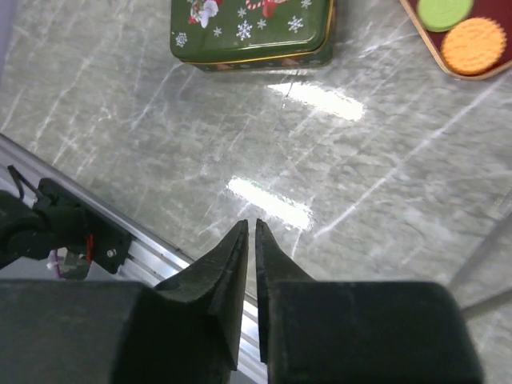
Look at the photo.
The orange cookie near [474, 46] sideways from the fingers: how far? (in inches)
Right 7.7 inches.
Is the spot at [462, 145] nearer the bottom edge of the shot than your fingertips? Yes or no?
No.
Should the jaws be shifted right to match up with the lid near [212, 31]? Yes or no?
No.
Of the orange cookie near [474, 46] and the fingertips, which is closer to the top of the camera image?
The orange cookie near [474, 46].
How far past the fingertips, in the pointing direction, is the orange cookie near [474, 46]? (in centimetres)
About 20.0 centimetres.
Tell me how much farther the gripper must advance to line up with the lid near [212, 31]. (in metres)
About 0.250 metres.
